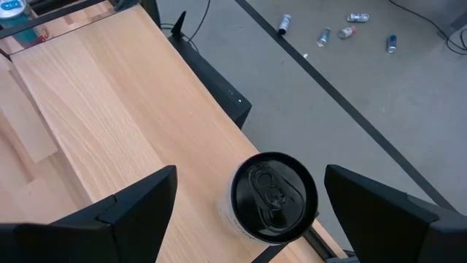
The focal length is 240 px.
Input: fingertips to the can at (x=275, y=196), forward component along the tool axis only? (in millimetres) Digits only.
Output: 27
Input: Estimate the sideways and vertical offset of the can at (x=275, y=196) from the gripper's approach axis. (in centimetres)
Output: right 1.6, then down 3.2
